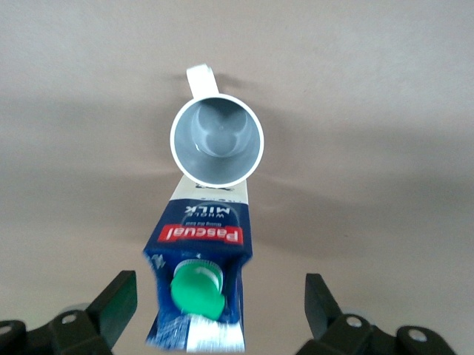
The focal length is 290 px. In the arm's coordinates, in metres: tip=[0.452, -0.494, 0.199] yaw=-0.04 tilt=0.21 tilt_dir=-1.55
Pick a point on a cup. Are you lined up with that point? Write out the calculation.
Cup: at (216, 137)
Where the gripper would land: (223, 263)
Error right in the image ≈ -0.012 m
Error up in the image ≈ 0.058 m
Image right, in the arm's axes = (cos(yaw), sin(yaw)) = (cos(-0.04), sin(-0.04)) = (0.999, -0.040)
Image up, in the arm's axes = (-sin(yaw), cos(yaw)) = (0.040, 0.999)
Move = error right × image right + error up × image up = -0.012 × (0.999, -0.040) + 0.058 × (0.040, 0.999) = (-0.010, 0.058) m
Goal = tip + move = (0.452, -0.494) + (-0.010, 0.058) = (0.442, -0.436) m
Length of the move = √((-0.010)² + 0.058²) = 0.059 m
Lined up (within 0.02 m)? 0.059 ≥ 0.02, so no
